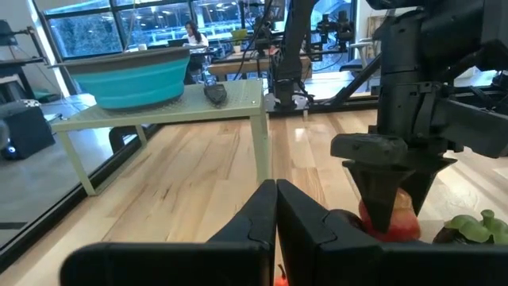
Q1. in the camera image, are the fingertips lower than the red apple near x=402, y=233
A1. No.

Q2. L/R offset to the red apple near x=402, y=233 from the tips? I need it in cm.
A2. Right: 13.3 centimeters.

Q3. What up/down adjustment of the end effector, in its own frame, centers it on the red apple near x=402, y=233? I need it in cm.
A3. Down: 11.0 centimeters.

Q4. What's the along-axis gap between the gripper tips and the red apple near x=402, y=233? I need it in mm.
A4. Roughly 109 millimeters.

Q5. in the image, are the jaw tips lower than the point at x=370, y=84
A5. Yes.

